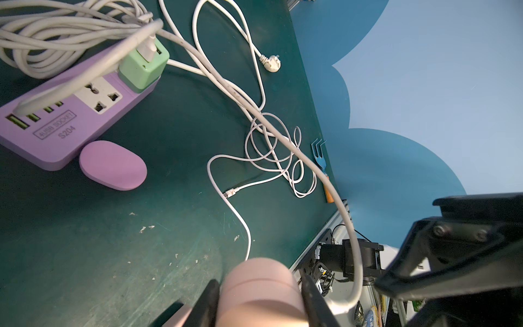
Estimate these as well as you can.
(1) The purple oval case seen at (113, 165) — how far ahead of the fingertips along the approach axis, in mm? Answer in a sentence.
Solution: The gripper's remaining advance to be level with the purple oval case seen at (113, 165) is 113 mm.
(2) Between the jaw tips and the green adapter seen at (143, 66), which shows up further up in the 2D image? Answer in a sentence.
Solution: In the 2D image, the green adapter seen at (143, 66) appears further up.
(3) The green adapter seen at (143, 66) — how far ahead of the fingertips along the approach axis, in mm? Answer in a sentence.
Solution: The gripper's remaining advance to be level with the green adapter seen at (143, 66) is 148 mm.
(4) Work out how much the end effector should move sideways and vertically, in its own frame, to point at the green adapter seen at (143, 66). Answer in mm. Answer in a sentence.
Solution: Aligning the claw with the green adapter seen at (143, 66) in the end effector's frame takes 114 mm to the left and 99 mm up.
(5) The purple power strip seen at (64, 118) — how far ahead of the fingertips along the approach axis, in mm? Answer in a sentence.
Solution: The gripper's remaining advance to be level with the purple power strip seen at (64, 118) is 107 mm.
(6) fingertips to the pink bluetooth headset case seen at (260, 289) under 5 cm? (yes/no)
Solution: yes
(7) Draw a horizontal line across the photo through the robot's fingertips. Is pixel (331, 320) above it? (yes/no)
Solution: No.
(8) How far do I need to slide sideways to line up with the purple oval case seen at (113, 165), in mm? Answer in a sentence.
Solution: The arm's lateral step to align the jaws with the purple oval case seen at (113, 165) is 150 mm to the left.
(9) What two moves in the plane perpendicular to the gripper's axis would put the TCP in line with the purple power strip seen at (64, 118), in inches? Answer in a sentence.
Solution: The in-plane displacement from the gripper axis to the purple power strip seen at (64, 118) amounts to 6.8 in to the left and 2.3 in up.
